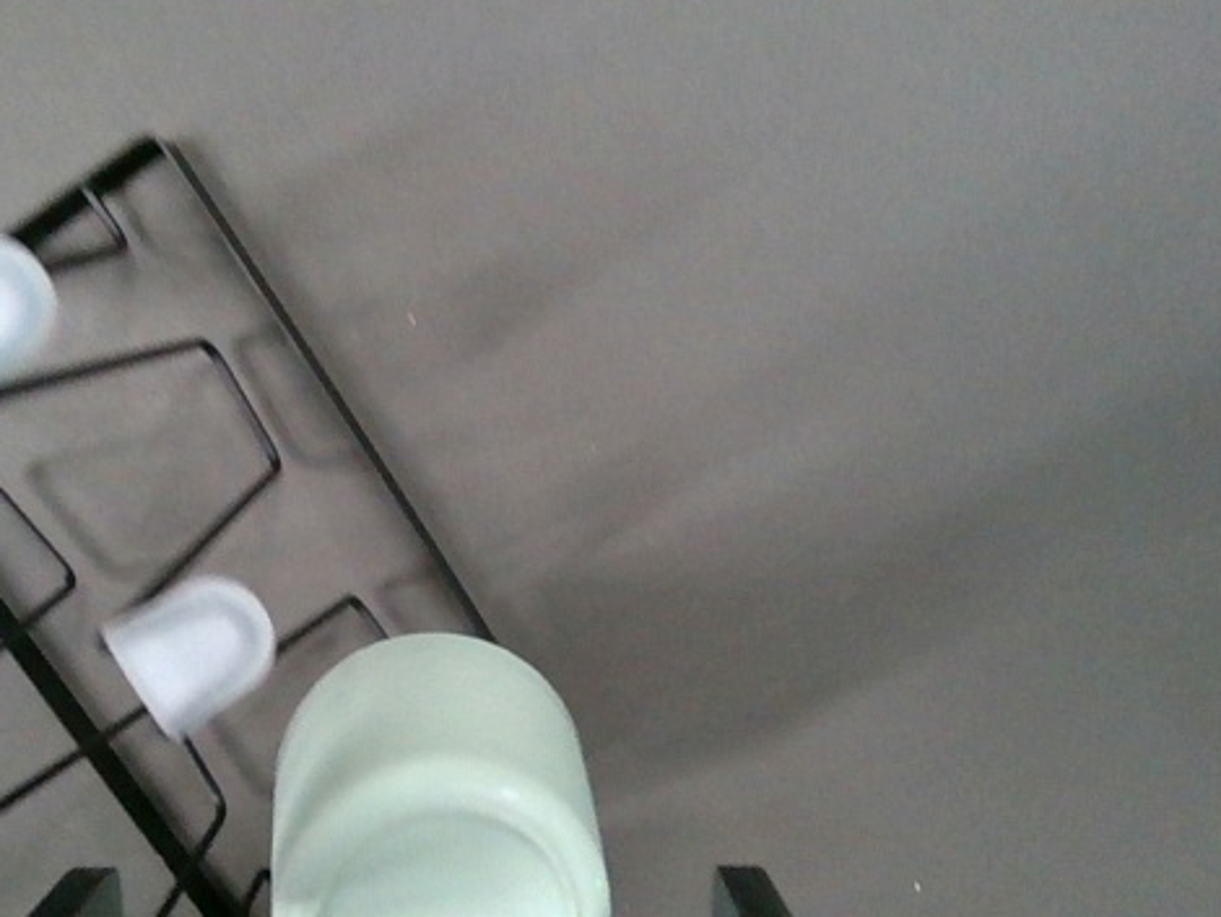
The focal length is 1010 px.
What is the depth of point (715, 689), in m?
0.32
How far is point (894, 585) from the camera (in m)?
0.31
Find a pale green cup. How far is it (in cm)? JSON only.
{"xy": [442, 858], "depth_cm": 15.9}
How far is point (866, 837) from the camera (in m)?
0.33
